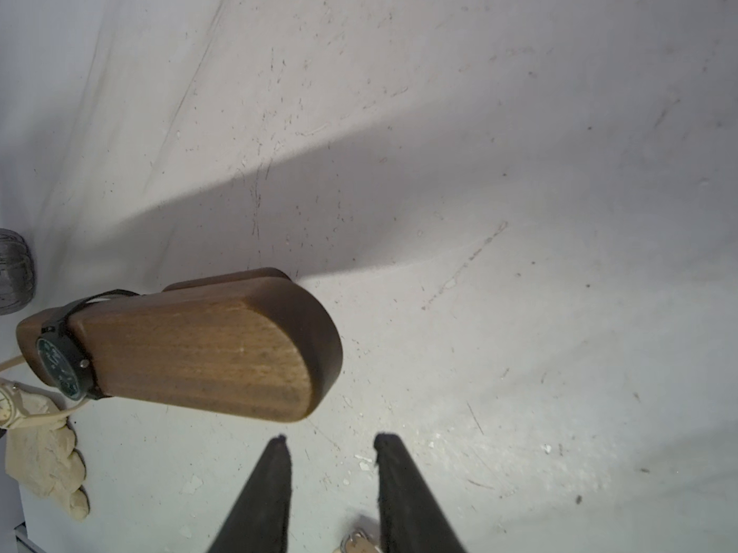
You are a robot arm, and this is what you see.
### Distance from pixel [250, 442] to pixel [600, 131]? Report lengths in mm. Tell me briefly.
263 mm

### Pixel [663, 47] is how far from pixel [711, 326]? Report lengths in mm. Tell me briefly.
About 91 mm.

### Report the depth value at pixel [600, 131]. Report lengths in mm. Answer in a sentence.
Its depth is about 142 mm.

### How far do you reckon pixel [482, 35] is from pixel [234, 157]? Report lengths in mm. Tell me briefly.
158 mm

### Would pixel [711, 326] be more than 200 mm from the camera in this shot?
No

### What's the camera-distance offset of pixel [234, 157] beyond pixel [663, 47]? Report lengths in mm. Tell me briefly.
Around 95 mm, I think.

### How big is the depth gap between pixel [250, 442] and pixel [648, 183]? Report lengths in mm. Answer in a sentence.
Pixel [250, 442] sits 117 mm further back.

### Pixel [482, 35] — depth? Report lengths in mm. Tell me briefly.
Approximately 153 mm.

